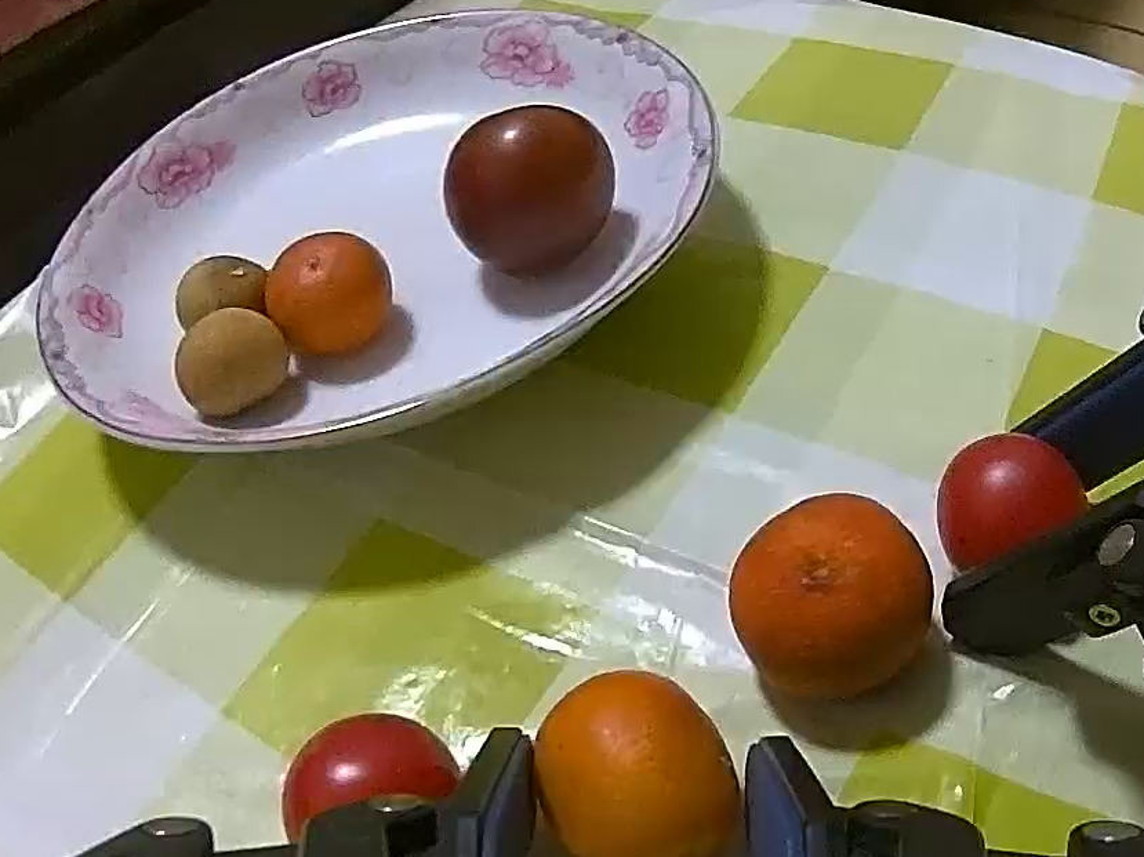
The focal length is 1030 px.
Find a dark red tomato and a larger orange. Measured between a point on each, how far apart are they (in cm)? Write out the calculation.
Dark red tomato: pixel (526, 189), depth ≈ 22.4 cm
Larger orange: pixel (828, 592), depth ≈ 15.9 cm
Gap in the image plane ≈ 10.2 cm
Depth gap = 22.4 − 15.9 = 6.5 cm
Total distance = √(gap in the image plane² + depth gap²) = √(10.2² + 6.5²) = 12.1 cm
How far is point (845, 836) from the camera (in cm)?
11.3
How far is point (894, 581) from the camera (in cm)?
16.0
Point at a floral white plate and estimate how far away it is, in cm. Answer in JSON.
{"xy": [137, 207], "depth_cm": 26.7}
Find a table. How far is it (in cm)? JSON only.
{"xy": [911, 222], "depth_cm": 25.4}
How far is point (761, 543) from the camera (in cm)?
16.9
